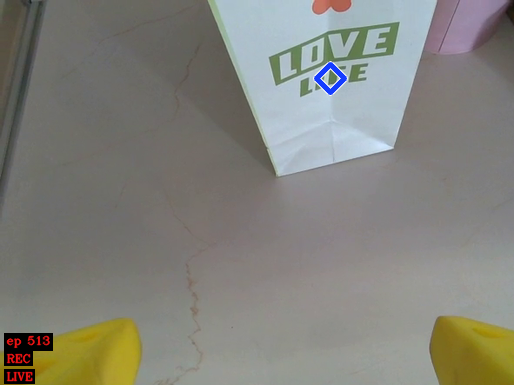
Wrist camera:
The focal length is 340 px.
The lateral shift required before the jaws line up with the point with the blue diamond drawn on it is 31 millimetres right.
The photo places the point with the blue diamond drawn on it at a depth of 219 millimetres.
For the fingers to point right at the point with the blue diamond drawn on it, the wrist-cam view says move up.
